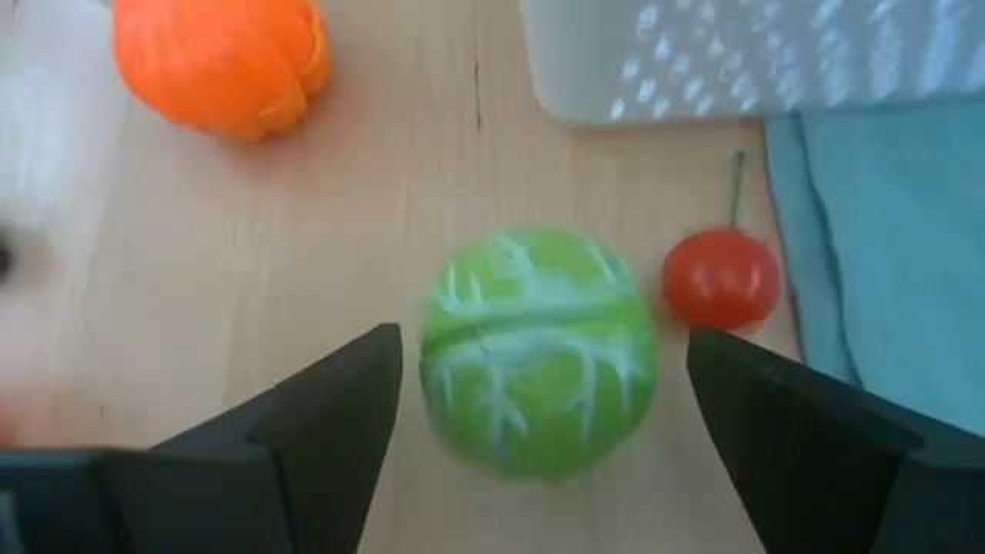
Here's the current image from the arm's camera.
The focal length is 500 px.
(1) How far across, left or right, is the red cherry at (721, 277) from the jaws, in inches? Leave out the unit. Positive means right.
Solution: 1.6
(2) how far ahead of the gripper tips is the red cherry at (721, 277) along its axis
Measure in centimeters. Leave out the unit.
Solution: 0.9
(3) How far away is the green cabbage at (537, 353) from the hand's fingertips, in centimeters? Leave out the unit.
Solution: 2.1
